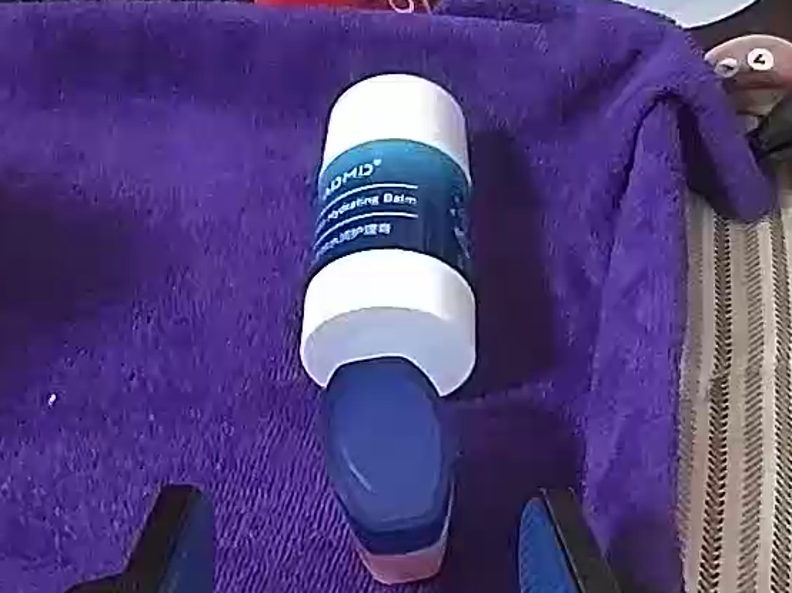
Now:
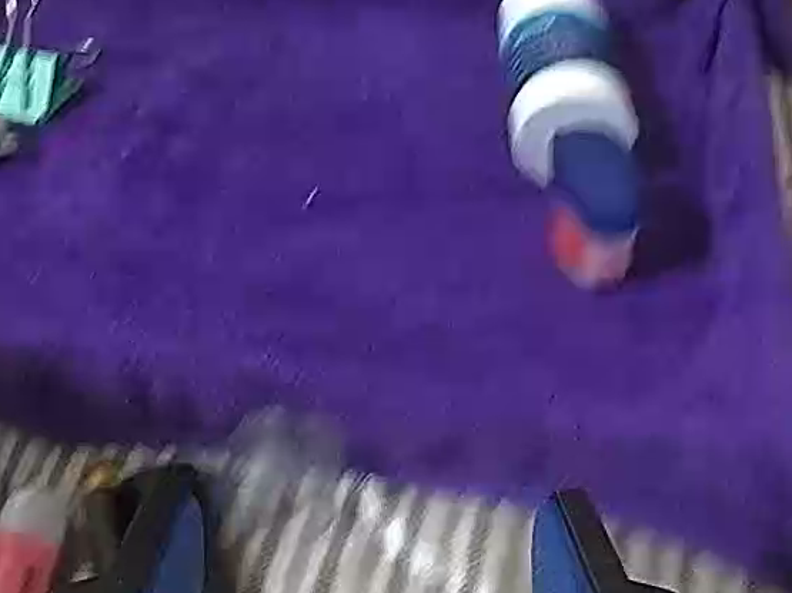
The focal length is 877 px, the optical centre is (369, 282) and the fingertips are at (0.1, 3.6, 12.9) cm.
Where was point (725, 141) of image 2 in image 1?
[624, 328]
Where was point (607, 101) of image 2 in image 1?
[428, 310]
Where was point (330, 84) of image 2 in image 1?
[119, 220]
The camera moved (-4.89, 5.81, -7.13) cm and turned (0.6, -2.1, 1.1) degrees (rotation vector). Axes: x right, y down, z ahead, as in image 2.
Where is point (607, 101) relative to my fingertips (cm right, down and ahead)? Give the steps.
In image 1: (428, 310)
Lens distortion: small
With the camera's turn undone = (428, 310) rotated by (-0.6, 2.1, -1.1) degrees = (461, 318)
Disparity in y = 318 - 101 = 217 px
Pixels from centre = 318 - 282 = 36 px
Depth = (focal length × move down - pixels from centre × move ahead) / disparity = (877 × 5.81 - 36 × (-7.13)) / 217 = (5095.37 - (-256.68)) / 217 = 5352.05 / 217 = 24.7 cm
Right of the camera ≈ 7.0 cm
Down from the camera ≈ -5.3 cm
Offset = (right, down, depth) - fingertips = (7.0, -5.3, 24.7) - (0.1, 3.6, 12.9) = (6.9, -8.9, 11.8) cm
Between the fingers? no
